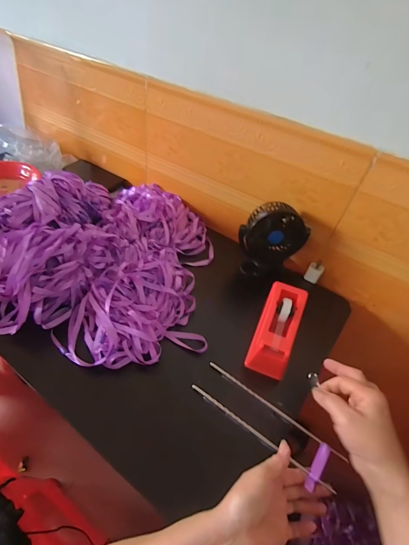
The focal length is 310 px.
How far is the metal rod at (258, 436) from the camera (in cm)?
42.8
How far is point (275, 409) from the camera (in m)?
0.440
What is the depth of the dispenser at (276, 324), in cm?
49.7
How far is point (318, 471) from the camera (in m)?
0.402
